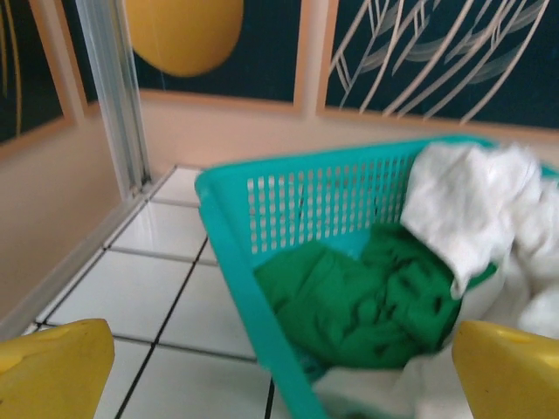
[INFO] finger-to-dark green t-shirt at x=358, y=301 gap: 22.9 centimetres
